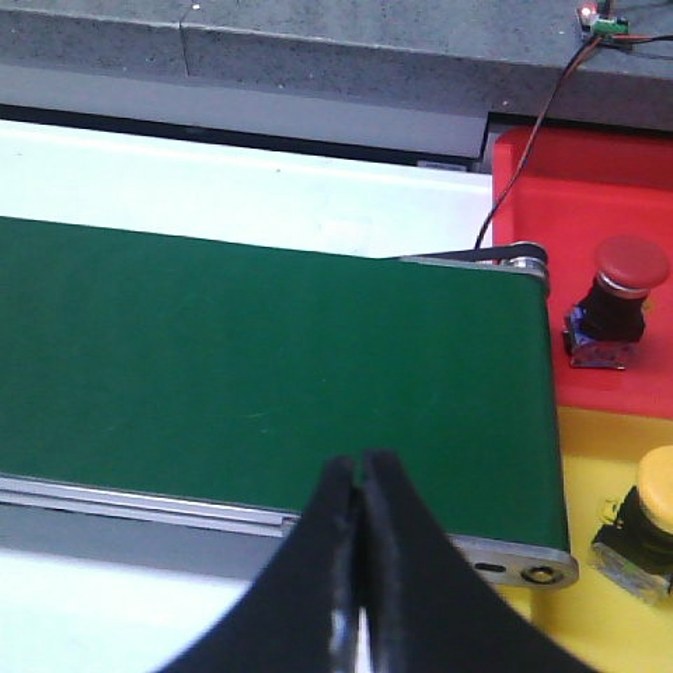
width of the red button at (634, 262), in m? 0.036 m
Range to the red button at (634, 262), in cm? 35.7 cm
